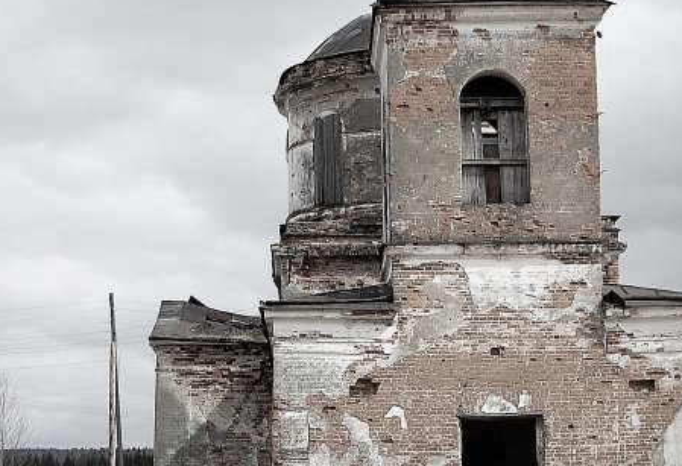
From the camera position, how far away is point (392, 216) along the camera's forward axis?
1811cm

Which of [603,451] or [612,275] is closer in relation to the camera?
[603,451]

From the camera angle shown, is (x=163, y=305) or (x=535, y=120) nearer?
(x=535, y=120)

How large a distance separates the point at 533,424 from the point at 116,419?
1982 centimetres

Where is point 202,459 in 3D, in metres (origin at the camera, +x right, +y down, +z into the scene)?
(-2.13, 3.48, 21.44)

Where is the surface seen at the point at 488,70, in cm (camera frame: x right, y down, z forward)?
(193, -214, 1842)

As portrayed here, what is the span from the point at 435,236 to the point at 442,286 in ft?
2.15

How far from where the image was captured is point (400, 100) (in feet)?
60.1

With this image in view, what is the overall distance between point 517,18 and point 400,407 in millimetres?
5347

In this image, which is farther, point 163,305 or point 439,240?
point 163,305

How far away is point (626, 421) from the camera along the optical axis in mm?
17997

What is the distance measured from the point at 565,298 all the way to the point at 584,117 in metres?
2.41

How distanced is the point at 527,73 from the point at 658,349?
3.96 meters

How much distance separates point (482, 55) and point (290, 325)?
14.4 ft

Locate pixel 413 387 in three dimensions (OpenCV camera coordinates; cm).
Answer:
(92, 196, 1776)

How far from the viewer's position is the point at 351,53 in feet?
82.1

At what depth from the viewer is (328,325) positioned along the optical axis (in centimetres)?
1779

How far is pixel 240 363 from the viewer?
855 inches

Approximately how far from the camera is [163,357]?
21569 mm

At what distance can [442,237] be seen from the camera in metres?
18.1

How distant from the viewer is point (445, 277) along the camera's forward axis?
59.0 ft
